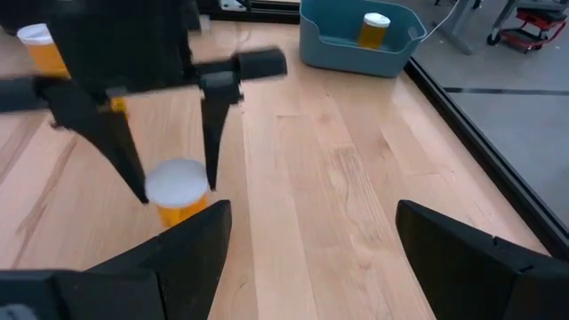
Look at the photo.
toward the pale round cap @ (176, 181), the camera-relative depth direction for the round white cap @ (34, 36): closer
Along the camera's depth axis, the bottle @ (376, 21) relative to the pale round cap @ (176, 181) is farther.
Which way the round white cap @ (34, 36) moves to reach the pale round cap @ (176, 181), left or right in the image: right.
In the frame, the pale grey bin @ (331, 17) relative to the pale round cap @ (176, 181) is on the right.
